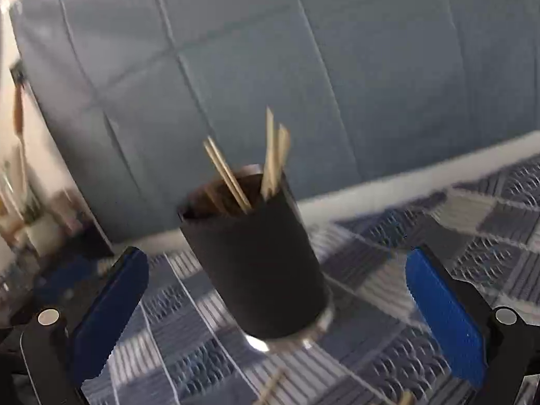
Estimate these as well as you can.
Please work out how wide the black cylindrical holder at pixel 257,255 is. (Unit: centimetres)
Something like 9.6cm.

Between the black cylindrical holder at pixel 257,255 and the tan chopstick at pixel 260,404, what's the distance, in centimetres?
About 14.4cm.

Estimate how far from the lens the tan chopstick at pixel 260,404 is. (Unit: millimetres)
The camera is 226mm from the tan chopstick at pixel 260,404.

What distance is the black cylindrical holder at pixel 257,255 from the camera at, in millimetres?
It's about 250mm away.

